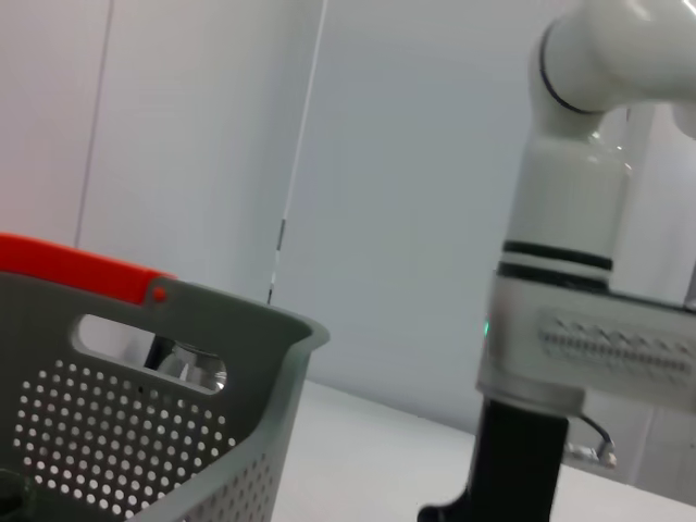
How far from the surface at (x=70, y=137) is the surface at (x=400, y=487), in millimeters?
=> 424 millimeters.
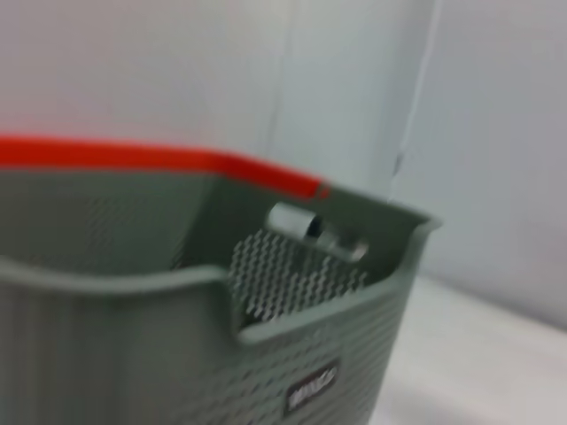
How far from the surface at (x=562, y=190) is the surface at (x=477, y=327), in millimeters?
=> 266 millimeters.
